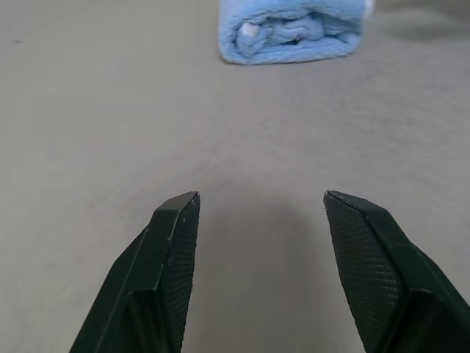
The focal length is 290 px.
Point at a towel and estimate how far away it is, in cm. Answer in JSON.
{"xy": [290, 30], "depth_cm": 20.3}
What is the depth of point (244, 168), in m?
0.166
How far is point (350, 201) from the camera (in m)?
0.087
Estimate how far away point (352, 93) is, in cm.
20.3
